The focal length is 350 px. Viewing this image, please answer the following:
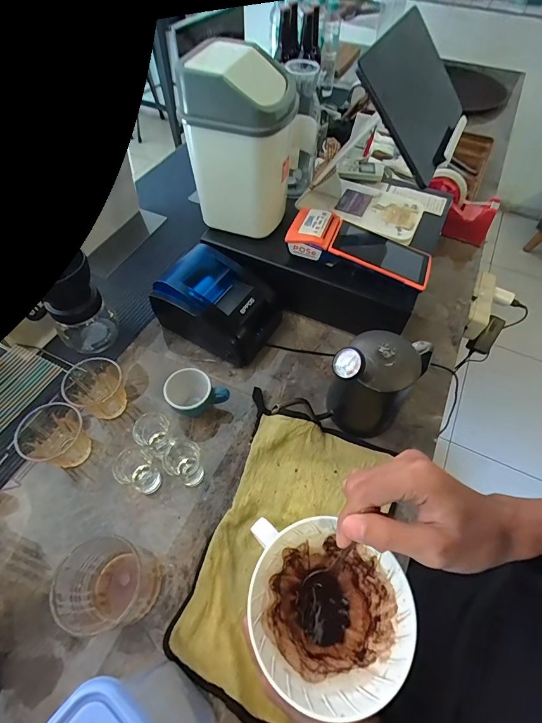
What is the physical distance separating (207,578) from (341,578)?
0.588 ft

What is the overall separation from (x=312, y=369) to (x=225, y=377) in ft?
0.459

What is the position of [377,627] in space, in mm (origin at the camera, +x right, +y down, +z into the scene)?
(79, 196, 261)

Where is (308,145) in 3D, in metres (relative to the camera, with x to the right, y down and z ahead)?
(0.065, -0.370, 0.608)

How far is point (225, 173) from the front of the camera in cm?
49.3

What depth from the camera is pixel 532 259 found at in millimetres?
2005

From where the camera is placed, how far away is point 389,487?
23.8 centimetres

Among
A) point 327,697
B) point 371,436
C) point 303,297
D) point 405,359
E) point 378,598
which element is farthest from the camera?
point 303,297

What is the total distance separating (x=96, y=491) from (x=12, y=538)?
103 mm

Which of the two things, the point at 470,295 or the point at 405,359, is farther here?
the point at 470,295

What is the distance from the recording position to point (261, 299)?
0.559m

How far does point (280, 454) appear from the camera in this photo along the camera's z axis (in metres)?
0.488

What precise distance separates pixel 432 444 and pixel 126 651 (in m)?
0.448

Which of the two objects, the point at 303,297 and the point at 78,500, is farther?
the point at 303,297

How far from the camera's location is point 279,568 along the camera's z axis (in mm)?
275

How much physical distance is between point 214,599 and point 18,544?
0.822ft

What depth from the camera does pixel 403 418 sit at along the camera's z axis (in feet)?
1.731

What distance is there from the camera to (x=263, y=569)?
0.865 ft

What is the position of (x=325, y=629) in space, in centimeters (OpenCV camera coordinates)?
(4.4, 21.4, 28.2)

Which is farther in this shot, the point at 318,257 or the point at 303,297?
the point at 303,297

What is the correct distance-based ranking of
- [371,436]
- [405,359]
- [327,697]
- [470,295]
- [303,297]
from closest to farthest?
[327,697] < [405,359] < [371,436] < [303,297] < [470,295]

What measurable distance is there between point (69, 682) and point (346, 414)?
42.7cm

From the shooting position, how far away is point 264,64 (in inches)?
18.25
